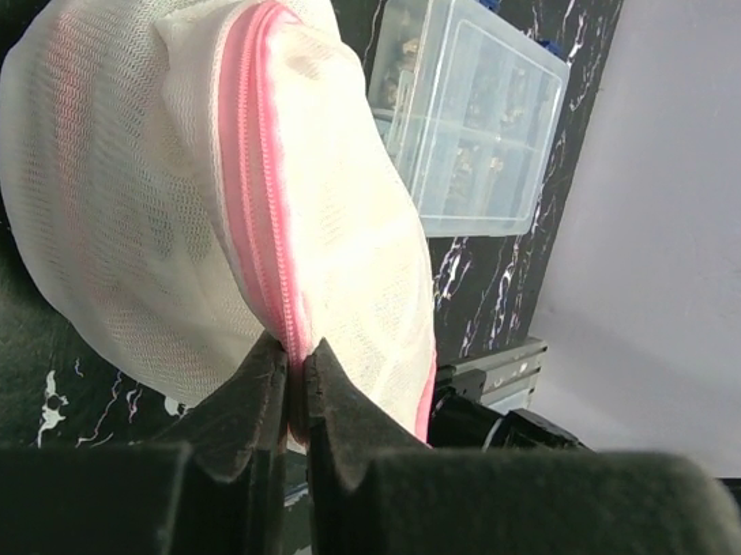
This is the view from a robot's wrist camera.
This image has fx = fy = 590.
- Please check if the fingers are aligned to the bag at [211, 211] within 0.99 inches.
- No.
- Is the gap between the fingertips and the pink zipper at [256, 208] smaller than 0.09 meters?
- Yes.
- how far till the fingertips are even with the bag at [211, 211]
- 1.4 centimeters along the approach axis.
